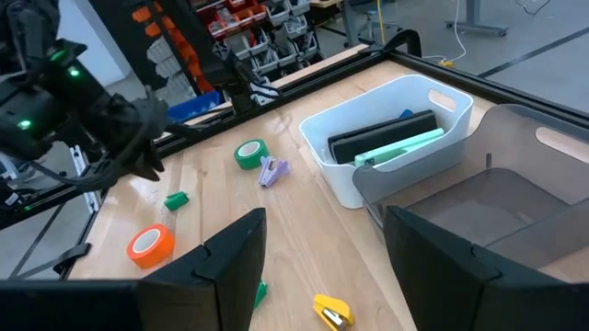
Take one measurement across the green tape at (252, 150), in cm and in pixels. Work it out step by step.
Physical size: about 5.9 cm
Opposite edges: (236, 162), (266, 147)
Apparent size = sqrt((266 - 236)^2 + (162 - 147)^2) = 34 px
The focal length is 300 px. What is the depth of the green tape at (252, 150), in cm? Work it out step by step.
Depth = focal length * physical size / apparent size = 300 * 5.9 / 34 = 52.1 cm
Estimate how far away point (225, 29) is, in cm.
216.2
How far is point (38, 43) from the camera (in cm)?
31.2
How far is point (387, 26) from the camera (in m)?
3.66
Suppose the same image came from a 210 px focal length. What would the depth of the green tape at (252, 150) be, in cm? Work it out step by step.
Depth = focal length * physical size / apparent size = 210 * 5.9 / 34 = 36.4 cm
